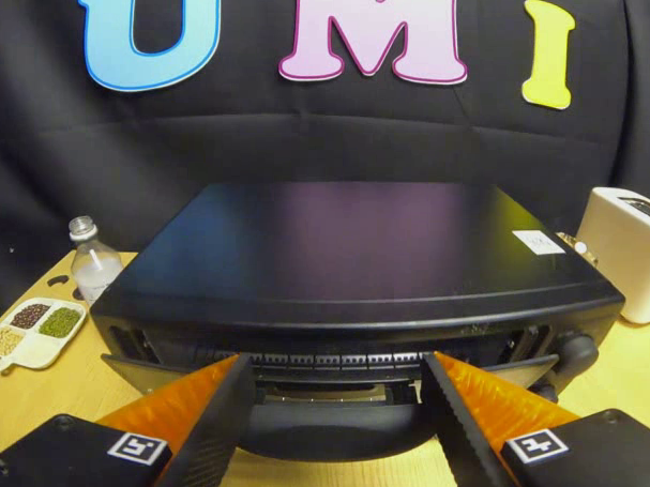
- measured depth of the knob at (574, 352): 162 millimeters
- farther from lens, the toaster oven at (352, 274) or the surface at (441, 304): the toaster oven at (352, 274)
- Distance (the surface at (537, 347), the toaster oven at (352, 274)): 121 millimeters
- the surface at (599, 141) z-depth: 648 millimeters
- the surface at (547, 172)/the surface at (197, 43) closer to camera: the surface at (197, 43)
